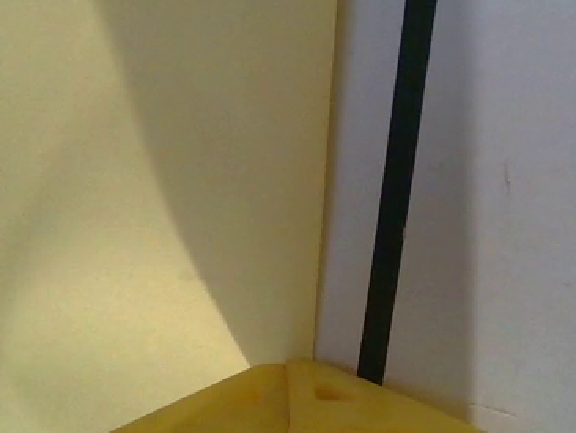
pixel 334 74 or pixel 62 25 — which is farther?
pixel 62 25

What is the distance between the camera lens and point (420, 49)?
0.242 feet

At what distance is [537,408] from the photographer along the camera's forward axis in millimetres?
76

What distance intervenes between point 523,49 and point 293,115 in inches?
1.23

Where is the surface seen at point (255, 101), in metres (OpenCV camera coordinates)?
(-0.005, -0.016, 0.088)

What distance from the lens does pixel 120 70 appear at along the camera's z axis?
3.99 inches

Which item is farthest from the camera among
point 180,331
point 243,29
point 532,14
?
point 180,331

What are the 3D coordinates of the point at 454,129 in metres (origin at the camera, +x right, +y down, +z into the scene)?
(0.020, -0.010, 0.074)

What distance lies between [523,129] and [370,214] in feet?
0.073

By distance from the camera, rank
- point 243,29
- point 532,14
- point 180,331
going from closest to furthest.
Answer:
point 532,14 → point 243,29 → point 180,331

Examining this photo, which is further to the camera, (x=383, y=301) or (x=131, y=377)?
(x=131, y=377)

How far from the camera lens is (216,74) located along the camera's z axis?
91 mm

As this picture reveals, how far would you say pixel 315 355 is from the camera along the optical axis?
93mm

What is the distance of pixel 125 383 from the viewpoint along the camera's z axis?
11.8cm

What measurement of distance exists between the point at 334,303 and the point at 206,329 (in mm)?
25

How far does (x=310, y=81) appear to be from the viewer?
3.26 inches

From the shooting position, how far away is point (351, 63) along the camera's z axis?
0.261 ft

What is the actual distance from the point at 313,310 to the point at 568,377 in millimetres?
34

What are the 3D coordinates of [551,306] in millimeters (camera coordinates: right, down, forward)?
(30, 10, 72)

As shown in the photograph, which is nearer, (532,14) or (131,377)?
(532,14)

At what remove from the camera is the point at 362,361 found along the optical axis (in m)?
0.088

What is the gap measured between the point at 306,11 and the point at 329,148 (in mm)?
18

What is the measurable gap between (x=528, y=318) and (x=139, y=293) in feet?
0.215
